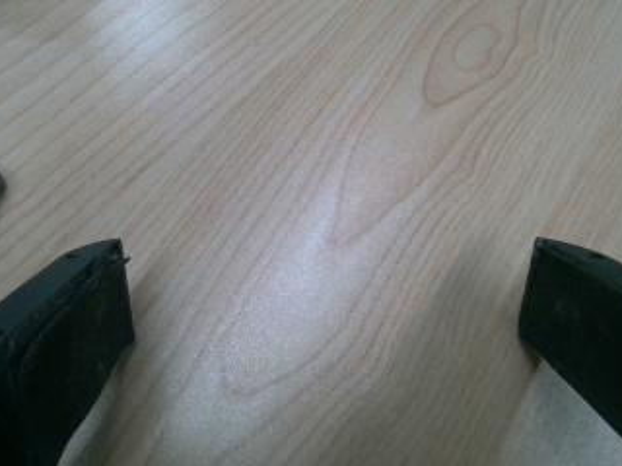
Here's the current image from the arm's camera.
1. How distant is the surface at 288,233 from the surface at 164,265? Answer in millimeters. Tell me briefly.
Just about 32 mm.
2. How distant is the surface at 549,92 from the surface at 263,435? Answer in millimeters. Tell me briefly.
Just about 128 mm.
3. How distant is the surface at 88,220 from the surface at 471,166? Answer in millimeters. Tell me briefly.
Just about 104 mm.
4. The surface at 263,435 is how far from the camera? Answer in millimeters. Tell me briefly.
Close to 86 mm.
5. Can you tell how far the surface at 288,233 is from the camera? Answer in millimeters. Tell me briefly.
Around 107 mm.
